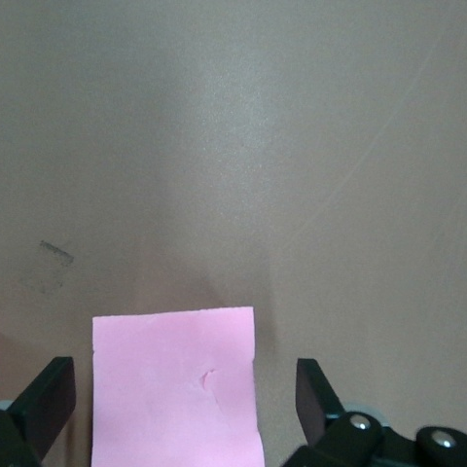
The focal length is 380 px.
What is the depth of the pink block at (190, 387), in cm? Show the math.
True size ≈ 6.4 cm
Opposite edges: (94, 387), (253, 387)
Size in the image = 253 - 94 = 159 px
Distance from the camera = focal length × true size / size in the image = 380 × 6.4 / 159 = 15.3 cm
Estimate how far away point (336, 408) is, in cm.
11.6
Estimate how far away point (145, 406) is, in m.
0.149
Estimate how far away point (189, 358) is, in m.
0.152
